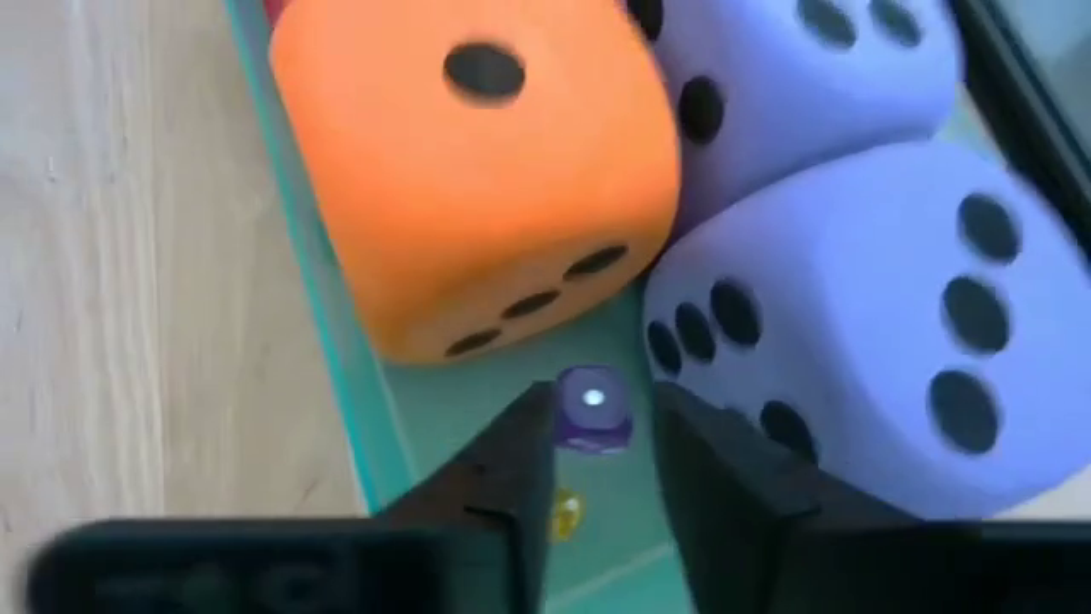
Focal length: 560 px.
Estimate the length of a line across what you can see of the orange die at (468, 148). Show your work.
True size ≈ 7.7 cm
Edge pixels: (318, 200), (659, 82)
Apparent size = √((659 - 318)² + (200 - 82)²) = 361 px
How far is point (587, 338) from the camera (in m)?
0.183
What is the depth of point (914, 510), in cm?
10.5
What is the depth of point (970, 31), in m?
0.263
